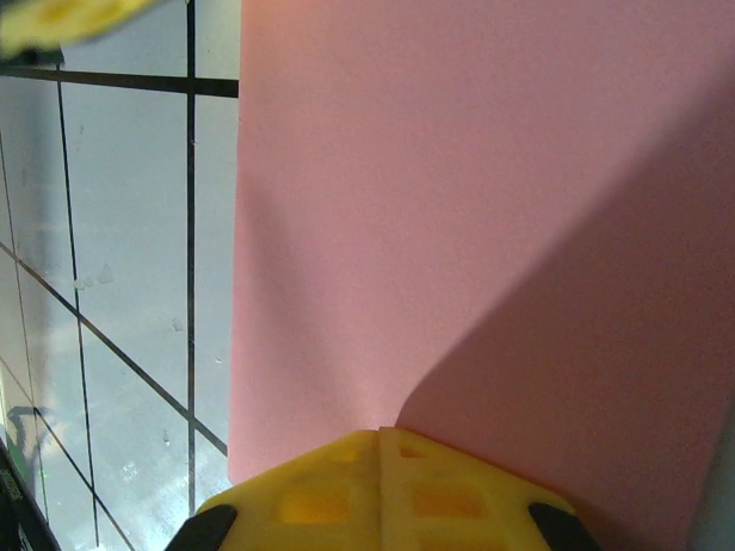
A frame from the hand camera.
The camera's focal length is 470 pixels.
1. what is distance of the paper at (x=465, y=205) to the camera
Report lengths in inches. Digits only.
2.9
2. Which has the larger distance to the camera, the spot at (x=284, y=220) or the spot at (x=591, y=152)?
spot at (x=284, y=220)
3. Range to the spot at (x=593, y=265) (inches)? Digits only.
2.5
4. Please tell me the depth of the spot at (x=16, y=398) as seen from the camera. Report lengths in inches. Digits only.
13.4
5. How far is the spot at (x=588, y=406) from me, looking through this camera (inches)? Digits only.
2.6
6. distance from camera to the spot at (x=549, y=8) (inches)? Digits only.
2.4
